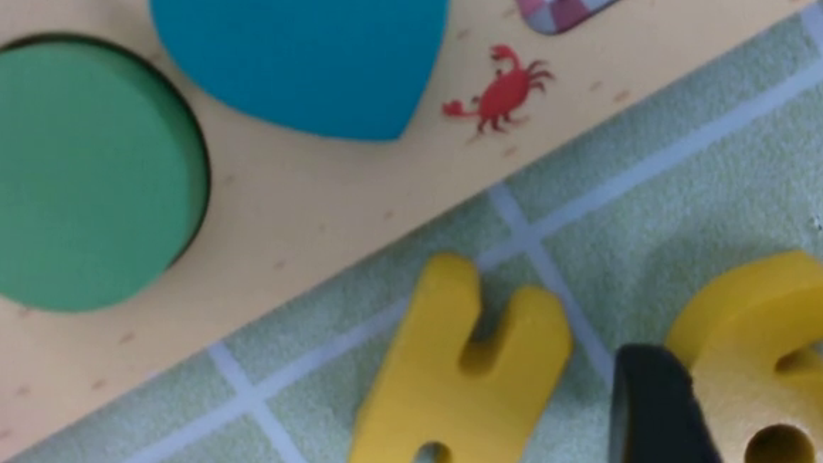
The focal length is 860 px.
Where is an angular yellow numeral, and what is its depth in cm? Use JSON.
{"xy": [464, 395], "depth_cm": 11.4}
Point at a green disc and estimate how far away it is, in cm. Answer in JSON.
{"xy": [102, 146], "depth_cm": 10.3}
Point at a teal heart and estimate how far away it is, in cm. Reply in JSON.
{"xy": [301, 10], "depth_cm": 10.0}
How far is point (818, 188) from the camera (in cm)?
11.8
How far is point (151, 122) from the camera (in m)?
0.10
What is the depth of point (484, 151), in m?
0.11
